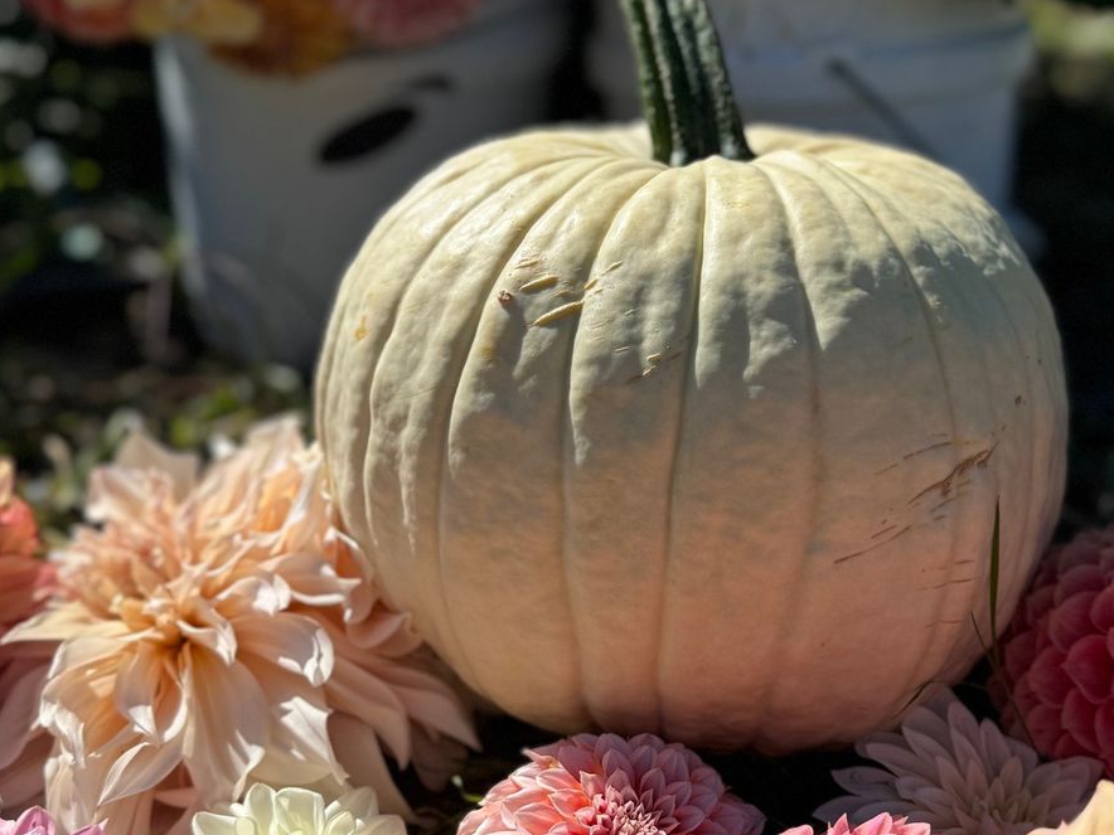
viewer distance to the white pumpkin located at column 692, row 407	100.5 cm
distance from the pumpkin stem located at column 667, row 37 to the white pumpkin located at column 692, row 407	18.7 cm
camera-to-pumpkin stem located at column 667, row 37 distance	110.8 cm
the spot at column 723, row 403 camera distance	100.1 cm
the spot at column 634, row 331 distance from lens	100.6 cm
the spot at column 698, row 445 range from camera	100.3 cm
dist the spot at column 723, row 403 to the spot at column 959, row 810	17.8 cm
